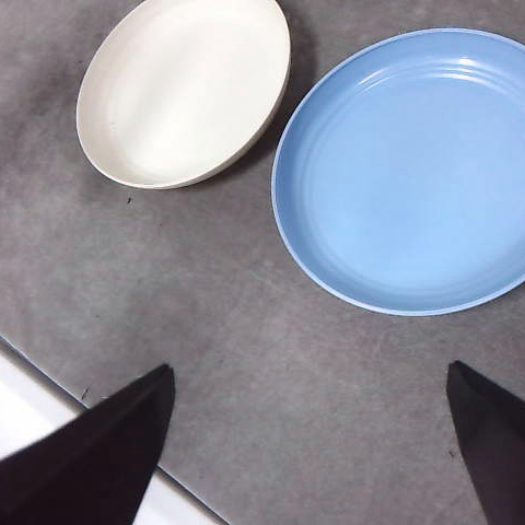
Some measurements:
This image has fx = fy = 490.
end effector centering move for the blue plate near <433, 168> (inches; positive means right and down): (3.3, -0.4)
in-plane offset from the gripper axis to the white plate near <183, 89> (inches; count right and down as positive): (-4.3, -2.2)
